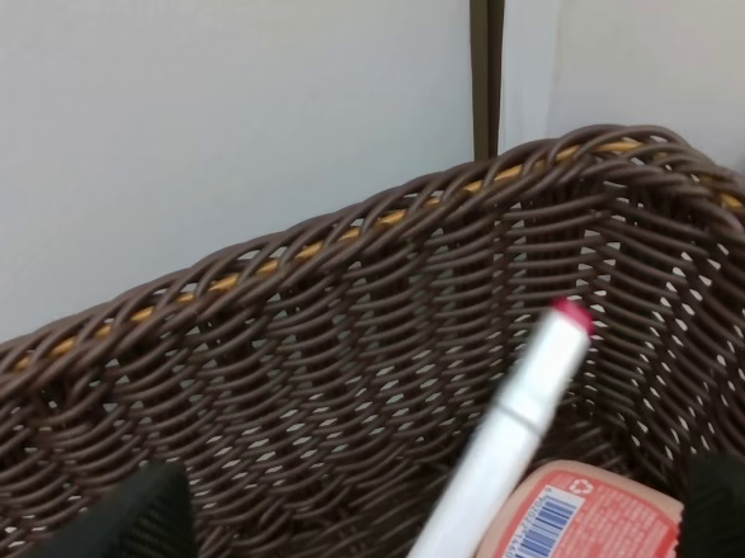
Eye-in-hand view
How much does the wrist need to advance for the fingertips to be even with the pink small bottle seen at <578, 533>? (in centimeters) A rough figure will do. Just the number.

6

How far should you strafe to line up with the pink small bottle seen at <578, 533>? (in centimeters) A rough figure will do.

right 4

